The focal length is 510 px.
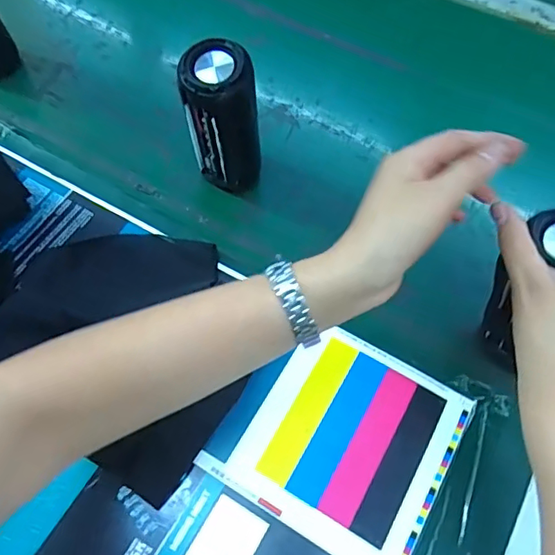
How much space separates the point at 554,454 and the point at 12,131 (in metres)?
0.570

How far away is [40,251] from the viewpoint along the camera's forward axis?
0.484m

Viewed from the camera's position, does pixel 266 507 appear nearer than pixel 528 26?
Yes

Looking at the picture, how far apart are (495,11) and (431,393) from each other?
515 millimetres

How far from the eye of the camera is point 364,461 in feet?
1.298

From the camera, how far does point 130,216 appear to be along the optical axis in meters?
0.498

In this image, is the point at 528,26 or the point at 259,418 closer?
the point at 259,418

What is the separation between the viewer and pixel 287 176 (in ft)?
1.777

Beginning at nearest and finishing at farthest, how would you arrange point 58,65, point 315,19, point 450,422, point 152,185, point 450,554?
1. point 450,554
2. point 450,422
3. point 152,185
4. point 58,65
5. point 315,19

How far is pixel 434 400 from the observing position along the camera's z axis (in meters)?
0.417

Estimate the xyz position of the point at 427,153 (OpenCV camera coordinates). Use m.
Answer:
(0.097, -0.080, 0.332)

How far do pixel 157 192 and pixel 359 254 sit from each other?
11.61 inches

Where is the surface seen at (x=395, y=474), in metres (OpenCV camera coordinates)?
(0.090, 0.150, 0.391)

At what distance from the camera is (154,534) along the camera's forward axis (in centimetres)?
37.1

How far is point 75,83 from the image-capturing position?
1.977 ft

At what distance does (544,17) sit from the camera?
2.126 feet

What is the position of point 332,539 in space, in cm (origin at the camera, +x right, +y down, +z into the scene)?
(4.0, 18.8, 36.8)

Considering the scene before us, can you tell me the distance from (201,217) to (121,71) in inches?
9.27

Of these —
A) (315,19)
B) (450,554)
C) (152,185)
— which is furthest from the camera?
(315,19)

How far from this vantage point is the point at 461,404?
0.417m

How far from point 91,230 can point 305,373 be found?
0.824 feet

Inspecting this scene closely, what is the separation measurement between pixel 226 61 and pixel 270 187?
0.149 m

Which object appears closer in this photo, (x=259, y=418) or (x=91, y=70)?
(x=259, y=418)
